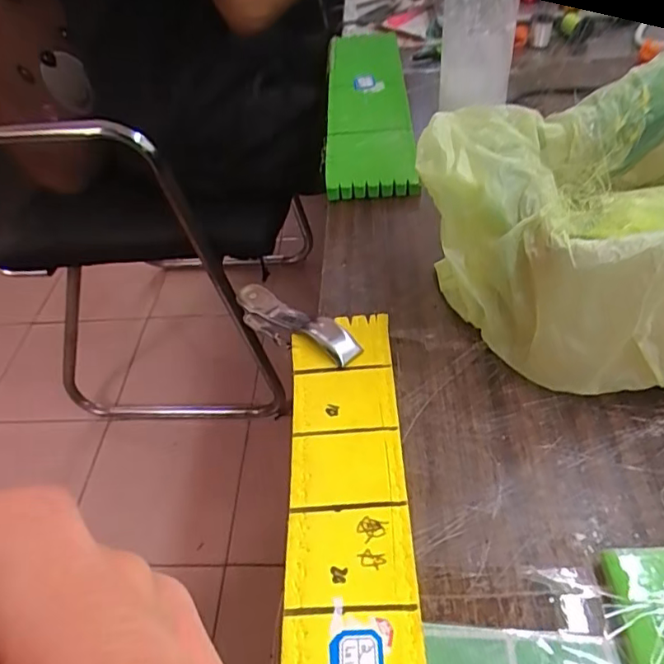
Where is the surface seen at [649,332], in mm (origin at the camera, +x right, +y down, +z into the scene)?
(156, 0, 273)

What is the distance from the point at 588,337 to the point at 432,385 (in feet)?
0.292

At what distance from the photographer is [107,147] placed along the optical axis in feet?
2.574

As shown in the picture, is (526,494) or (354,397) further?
(354,397)

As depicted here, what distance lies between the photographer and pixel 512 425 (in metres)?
0.304

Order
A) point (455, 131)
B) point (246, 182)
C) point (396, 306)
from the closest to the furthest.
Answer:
1. point (455, 131)
2. point (396, 306)
3. point (246, 182)

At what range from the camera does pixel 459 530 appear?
26.6 centimetres

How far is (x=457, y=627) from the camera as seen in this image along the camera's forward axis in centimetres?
23.7

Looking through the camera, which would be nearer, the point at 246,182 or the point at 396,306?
the point at 396,306

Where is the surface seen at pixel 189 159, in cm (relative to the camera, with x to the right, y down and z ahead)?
(-22.0, -26.7, 86.0)

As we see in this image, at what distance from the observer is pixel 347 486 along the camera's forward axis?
27.3cm

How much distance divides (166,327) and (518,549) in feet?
4.441

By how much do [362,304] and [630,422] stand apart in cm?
17.7

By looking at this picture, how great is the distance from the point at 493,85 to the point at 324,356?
14.48 inches

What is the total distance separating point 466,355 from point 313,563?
159 mm

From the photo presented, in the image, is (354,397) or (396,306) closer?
(354,397)

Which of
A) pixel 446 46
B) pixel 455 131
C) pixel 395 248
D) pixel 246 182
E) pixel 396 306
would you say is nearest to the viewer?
pixel 455 131

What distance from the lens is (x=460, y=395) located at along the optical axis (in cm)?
32.2

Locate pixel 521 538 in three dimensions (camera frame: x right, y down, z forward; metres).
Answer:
(0.089, 0.097, 0.262)

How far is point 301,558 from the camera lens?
0.823 ft

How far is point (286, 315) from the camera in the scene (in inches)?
14.85

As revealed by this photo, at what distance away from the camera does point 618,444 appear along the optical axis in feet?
0.956

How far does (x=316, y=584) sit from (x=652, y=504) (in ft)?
0.543
